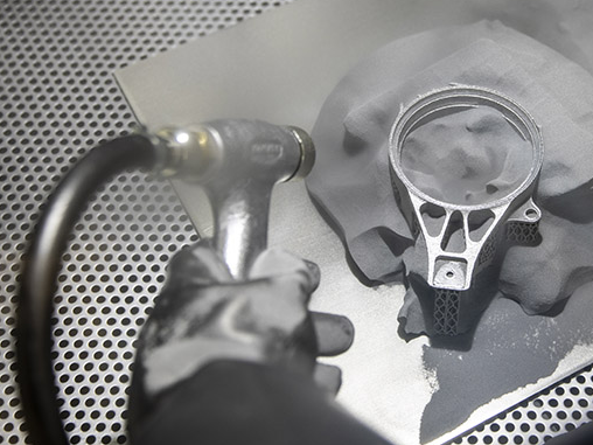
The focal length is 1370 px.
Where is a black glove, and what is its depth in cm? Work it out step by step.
Pixel: (235, 322)
Opposite edges: (141, 336), (344, 318)
Span in the image = sqrt((344 - 141)**2 + (336 - 318)**2) = 204 px
Physical span ~ 11.2 cm
Distance from the camera = focal length * physical span / span in the image = 1370 * 11.2 / 204 = 75.2 cm
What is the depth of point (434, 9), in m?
1.004
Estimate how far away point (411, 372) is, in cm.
87.9
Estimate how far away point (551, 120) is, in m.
0.895
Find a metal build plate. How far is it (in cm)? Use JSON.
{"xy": [294, 97], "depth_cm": 96.6}
